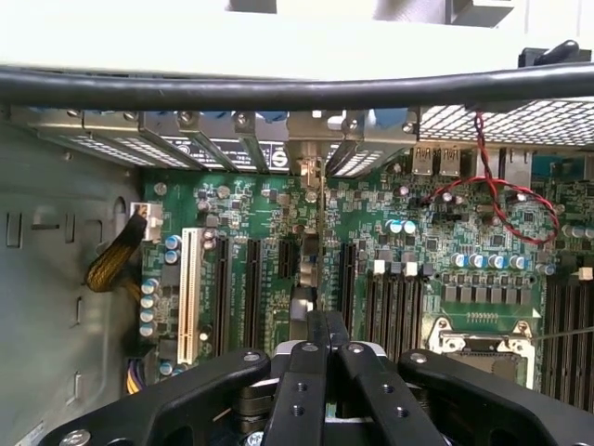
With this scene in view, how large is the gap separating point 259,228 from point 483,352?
17.3cm

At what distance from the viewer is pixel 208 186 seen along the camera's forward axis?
243 millimetres

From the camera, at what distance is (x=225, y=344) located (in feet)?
0.78

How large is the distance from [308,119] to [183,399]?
0.10m

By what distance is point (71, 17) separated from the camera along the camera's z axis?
89mm

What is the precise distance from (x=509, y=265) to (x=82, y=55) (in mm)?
262

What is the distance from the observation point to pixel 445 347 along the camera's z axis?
24.4 cm

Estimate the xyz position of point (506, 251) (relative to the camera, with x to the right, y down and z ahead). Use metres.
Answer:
(0.143, 0.016, 0.248)

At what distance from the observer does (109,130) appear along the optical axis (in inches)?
5.28

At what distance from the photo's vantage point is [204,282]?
0.24 m

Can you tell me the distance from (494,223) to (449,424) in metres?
0.17

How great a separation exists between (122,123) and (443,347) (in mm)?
230

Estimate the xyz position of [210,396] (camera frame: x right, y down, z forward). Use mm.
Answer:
(-22, 43, 93)

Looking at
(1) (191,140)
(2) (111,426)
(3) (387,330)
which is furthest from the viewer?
(3) (387,330)

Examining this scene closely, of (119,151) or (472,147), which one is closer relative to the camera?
(119,151)

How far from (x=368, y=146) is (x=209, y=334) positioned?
162 millimetres

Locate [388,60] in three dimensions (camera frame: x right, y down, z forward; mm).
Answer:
(23, -42, 92)

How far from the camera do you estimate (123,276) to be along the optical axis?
8.68 inches

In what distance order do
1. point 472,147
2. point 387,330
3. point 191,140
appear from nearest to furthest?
point 191,140, point 472,147, point 387,330

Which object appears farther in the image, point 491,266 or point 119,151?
point 491,266

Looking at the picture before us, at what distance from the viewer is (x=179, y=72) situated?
91 millimetres

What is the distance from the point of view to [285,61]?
0.09 meters

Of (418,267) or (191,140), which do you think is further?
(418,267)
